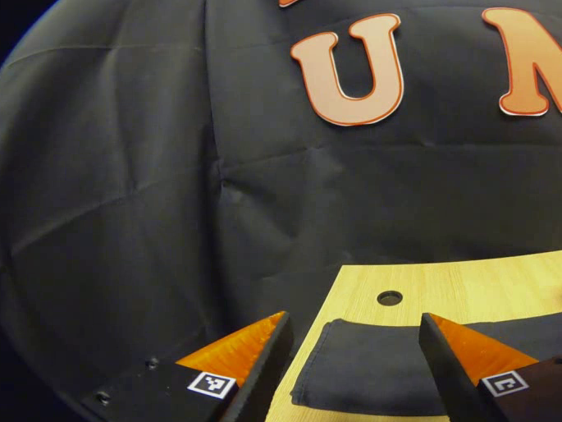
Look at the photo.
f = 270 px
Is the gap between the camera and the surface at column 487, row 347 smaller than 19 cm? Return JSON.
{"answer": true}

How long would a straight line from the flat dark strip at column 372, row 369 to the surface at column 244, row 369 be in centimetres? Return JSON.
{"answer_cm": 36.0}

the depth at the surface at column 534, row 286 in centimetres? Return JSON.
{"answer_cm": 33.7}

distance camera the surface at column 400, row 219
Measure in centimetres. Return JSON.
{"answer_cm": 62.7}

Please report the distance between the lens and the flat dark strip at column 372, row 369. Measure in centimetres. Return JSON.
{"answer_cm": 33.8}

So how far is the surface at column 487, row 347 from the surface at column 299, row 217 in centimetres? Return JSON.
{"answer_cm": 70.9}

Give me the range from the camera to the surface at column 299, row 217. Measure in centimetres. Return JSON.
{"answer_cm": 78.3}

